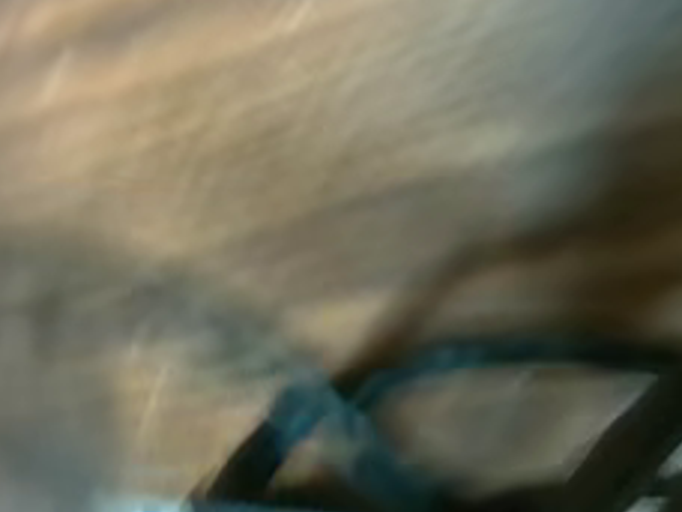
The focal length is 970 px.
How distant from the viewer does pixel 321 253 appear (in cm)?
13.4

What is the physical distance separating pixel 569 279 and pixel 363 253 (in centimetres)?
2.8

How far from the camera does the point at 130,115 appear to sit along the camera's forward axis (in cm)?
14.1

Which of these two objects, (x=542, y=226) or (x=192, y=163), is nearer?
(x=542, y=226)

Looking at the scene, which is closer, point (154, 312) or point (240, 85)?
point (240, 85)

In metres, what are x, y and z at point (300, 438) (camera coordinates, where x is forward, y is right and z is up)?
(0.148, -0.006, -0.028)

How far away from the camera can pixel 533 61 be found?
0.363 feet

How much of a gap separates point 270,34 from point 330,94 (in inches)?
0.41

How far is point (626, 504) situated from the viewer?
0.11m

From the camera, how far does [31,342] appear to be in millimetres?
168

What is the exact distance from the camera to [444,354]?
0.427 ft

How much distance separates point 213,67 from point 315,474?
61mm

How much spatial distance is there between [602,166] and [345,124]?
0.110 ft

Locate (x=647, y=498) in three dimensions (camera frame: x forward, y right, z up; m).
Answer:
(0.106, 0.035, -0.028)

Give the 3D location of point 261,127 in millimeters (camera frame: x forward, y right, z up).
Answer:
(132, -10, 17)

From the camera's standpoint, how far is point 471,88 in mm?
116

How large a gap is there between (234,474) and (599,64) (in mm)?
88

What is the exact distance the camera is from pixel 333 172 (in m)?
0.13

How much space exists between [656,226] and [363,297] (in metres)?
0.04

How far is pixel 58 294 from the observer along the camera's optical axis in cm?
16.1
